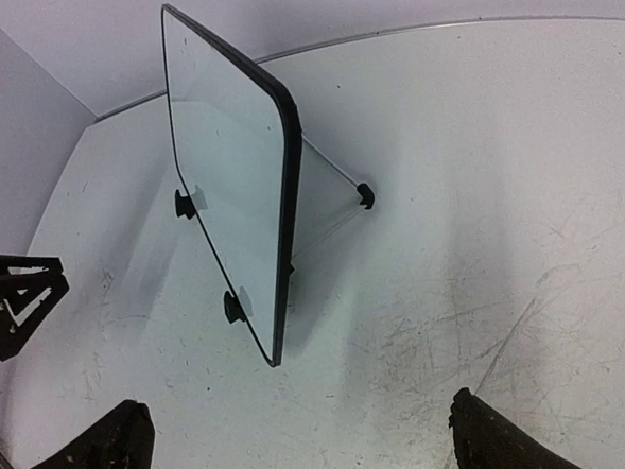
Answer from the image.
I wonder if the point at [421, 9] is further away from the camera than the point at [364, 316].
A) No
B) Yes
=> B) Yes
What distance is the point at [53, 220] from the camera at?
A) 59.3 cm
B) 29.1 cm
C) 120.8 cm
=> A) 59.3 cm
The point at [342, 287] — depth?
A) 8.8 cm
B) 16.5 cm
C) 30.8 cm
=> C) 30.8 cm
